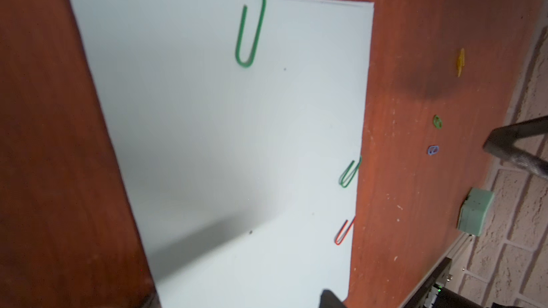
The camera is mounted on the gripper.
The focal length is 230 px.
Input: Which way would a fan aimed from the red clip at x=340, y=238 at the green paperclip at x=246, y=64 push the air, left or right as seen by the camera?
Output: left
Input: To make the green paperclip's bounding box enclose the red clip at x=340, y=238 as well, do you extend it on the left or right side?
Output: right
